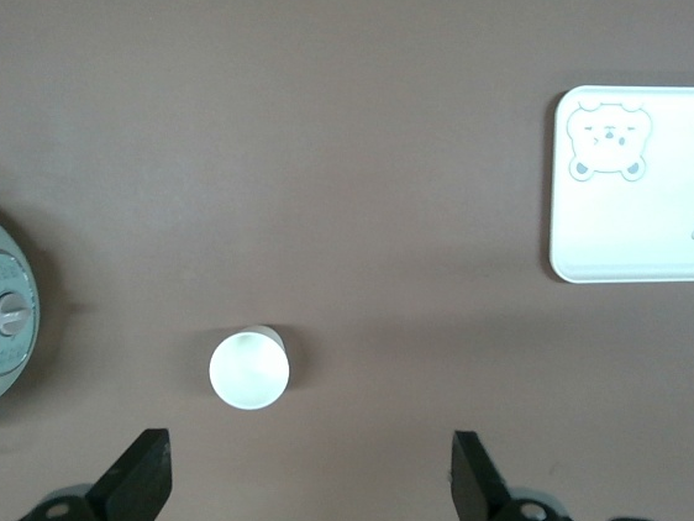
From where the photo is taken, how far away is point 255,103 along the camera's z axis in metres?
0.522

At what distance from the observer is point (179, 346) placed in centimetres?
53.4

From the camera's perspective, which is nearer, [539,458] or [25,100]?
[25,100]

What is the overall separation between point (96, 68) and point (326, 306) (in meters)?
0.354

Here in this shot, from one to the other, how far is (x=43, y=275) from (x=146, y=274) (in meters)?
0.111

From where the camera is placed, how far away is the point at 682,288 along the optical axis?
0.572 m

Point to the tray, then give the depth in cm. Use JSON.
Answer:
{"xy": [646, 221], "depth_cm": 55.9}

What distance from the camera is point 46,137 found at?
508 mm

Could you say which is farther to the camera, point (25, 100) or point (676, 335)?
point (676, 335)

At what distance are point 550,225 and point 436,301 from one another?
0.516 feet

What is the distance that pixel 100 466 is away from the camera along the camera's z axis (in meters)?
0.536

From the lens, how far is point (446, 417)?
561 mm

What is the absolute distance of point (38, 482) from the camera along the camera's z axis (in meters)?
0.532

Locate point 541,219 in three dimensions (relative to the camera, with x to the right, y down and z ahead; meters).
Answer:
(0.223, -0.047, 0.553)

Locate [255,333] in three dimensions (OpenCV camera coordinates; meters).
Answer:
(-0.089, 0.071, 0.460)

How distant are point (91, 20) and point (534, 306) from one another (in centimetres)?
57.8

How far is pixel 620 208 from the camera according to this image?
555mm

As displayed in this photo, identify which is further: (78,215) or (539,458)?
(539,458)
